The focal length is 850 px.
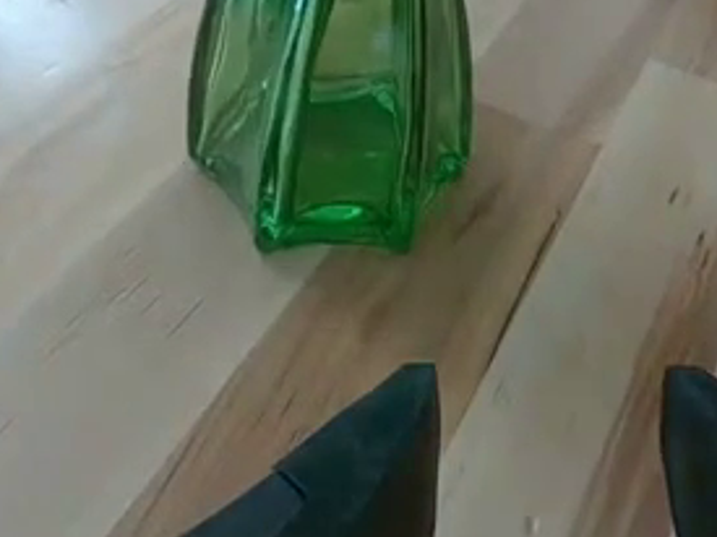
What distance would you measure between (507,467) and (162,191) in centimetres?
10.2

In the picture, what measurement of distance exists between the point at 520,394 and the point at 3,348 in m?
0.101

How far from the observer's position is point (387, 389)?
9.5 cm

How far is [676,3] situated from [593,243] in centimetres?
12.4

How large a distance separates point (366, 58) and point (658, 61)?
127mm

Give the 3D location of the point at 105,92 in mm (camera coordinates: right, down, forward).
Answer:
(-64, -45, 227)

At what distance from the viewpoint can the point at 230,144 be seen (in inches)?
7.39

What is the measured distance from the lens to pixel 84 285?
18.5cm

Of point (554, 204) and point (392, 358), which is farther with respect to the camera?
point (554, 204)

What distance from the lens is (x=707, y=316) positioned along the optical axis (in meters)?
0.184

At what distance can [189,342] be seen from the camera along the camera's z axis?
0.577 feet

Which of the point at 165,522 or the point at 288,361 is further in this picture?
the point at 288,361

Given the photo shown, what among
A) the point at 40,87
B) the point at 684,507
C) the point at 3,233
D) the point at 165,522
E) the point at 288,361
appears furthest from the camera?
the point at 40,87

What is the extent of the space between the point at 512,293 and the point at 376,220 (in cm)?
3.4

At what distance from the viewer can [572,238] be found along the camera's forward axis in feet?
0.653

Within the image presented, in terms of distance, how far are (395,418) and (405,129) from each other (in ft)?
0.315

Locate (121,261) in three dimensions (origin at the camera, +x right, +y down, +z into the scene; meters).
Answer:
(-0.050, -0.001, 0.190)

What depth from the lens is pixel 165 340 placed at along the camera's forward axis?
176 millimetres

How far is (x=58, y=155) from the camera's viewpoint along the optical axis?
0.691 ft

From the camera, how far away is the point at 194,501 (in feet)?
0.504

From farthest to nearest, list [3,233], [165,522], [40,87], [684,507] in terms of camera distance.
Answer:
[40,87] > [3,233] > [165,522] > [684,507]

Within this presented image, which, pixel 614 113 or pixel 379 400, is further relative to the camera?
pixel 614 113

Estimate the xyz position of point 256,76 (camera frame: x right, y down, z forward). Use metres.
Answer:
(-0.020, -0.038, 0.172)
